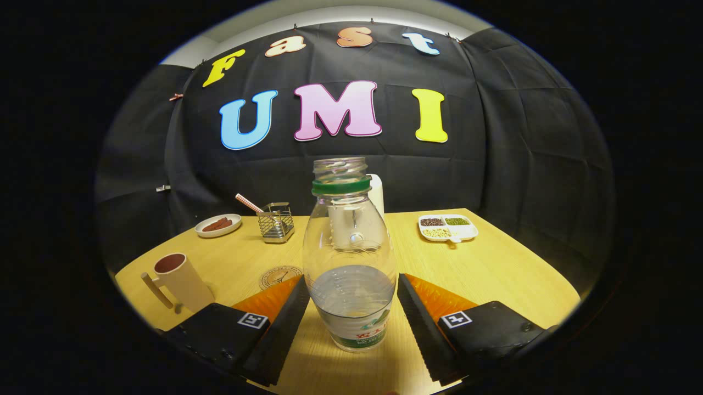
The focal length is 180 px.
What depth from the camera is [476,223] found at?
444 millimetres

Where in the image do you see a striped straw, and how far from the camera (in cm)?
(247, 202), 40.1 cm

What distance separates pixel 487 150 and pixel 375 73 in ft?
2.182

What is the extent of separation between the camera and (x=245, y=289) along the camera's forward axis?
229mm

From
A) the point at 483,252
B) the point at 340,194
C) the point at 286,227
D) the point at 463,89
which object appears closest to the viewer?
the point at 340,194

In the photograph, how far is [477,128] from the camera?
641 millimetres

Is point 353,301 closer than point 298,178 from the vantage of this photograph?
Yes

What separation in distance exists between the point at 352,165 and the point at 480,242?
1.320ft

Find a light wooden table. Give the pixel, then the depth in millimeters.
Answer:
(494, 274), 224 millimeters

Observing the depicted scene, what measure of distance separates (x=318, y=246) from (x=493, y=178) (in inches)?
35.34

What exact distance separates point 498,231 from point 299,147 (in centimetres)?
77.1

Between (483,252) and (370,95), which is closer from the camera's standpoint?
(483,252)

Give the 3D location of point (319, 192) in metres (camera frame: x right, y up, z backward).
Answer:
(-0.019, 0.007, -0.092)

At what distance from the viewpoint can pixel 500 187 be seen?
2.104 feet

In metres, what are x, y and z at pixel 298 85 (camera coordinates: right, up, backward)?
(-0.260, 0.610, -0.603)

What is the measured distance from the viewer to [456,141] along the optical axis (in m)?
0.662

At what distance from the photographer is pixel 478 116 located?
625 mm

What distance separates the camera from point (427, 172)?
2.294 feet

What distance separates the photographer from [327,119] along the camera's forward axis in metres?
0.645
